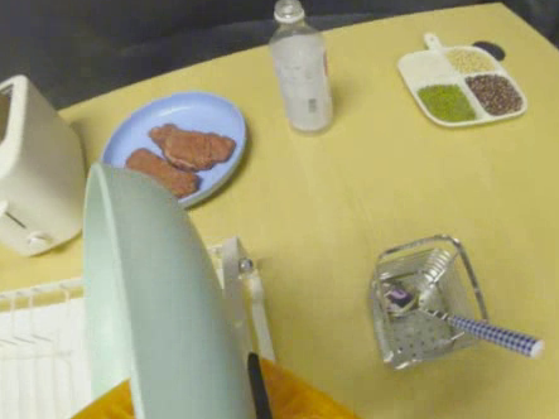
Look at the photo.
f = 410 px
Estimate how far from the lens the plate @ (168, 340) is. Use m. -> 0.083m.
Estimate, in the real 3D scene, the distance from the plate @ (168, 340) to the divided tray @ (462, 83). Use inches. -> 21.3in.
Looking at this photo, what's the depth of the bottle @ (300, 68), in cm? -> 41.5cm.
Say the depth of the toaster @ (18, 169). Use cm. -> 36.7cm.
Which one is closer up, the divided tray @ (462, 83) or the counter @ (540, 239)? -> The counter.
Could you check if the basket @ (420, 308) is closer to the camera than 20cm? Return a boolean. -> False
